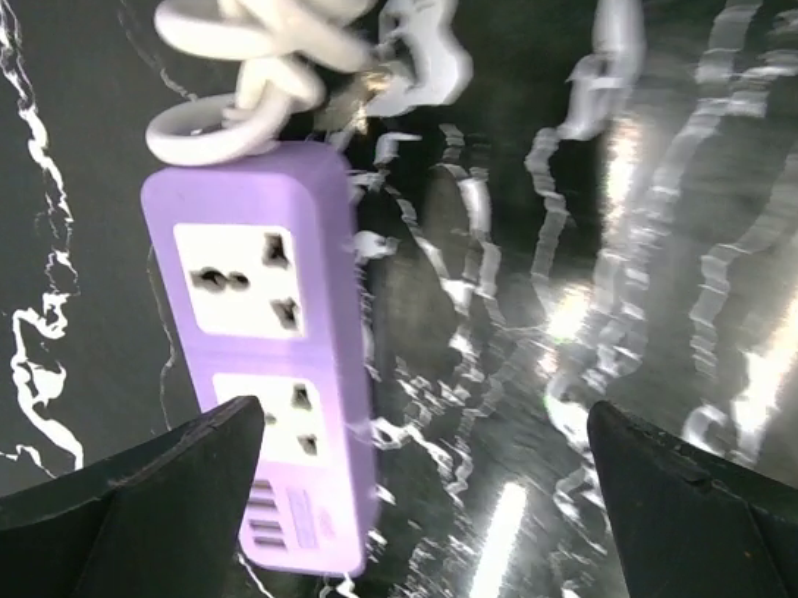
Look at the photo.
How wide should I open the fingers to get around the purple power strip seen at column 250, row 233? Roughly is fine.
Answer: Roughly 6 cm.
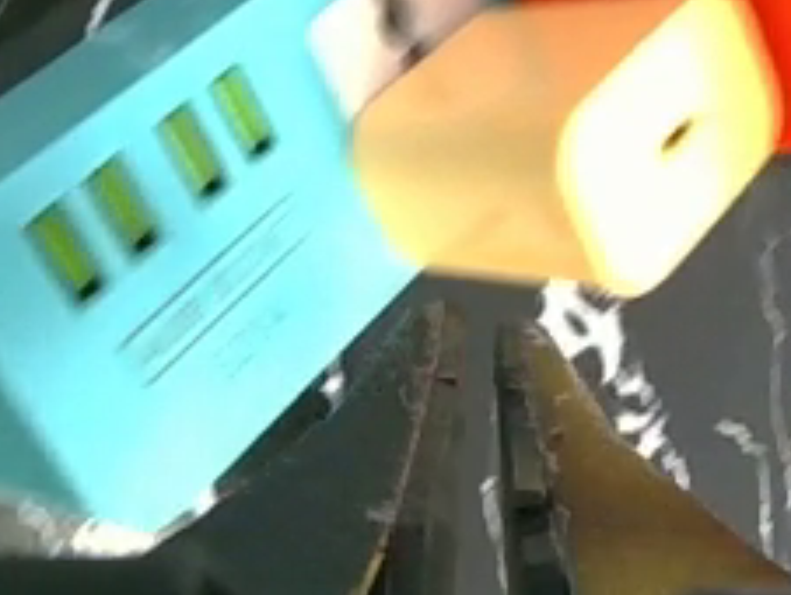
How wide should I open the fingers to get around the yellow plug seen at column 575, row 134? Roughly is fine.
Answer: Roughly 6 cm.
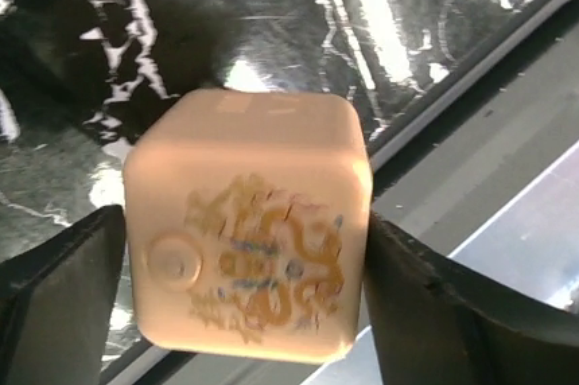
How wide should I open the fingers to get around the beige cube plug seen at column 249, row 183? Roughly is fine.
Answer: Roughly 5 cm.
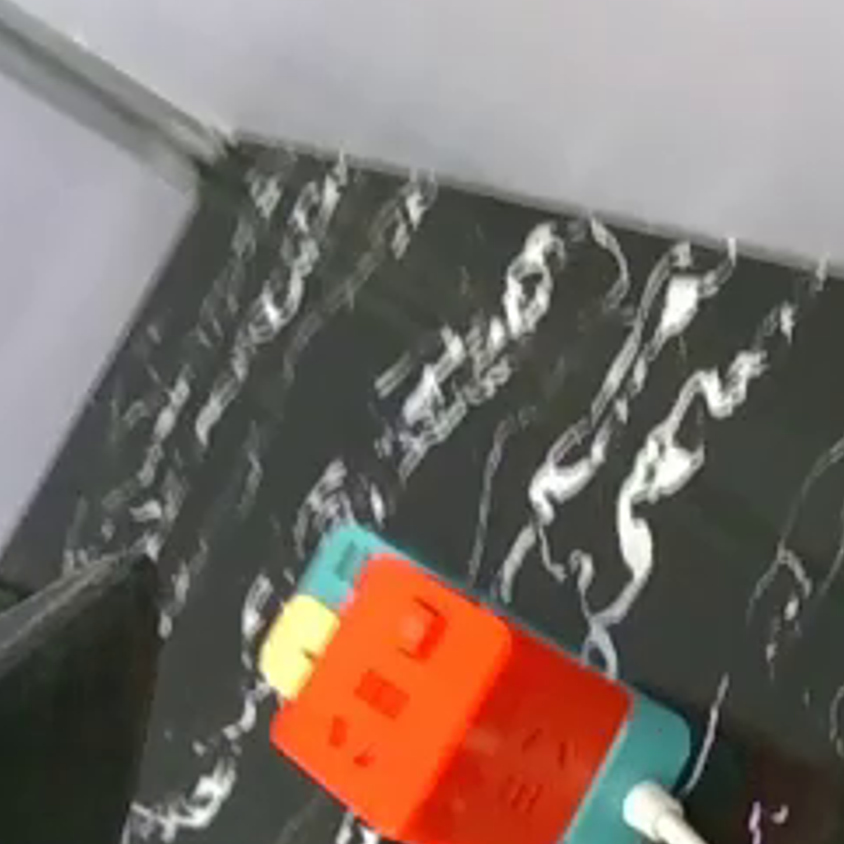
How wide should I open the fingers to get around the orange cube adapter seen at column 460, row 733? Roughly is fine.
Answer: Roughly 8 cm.
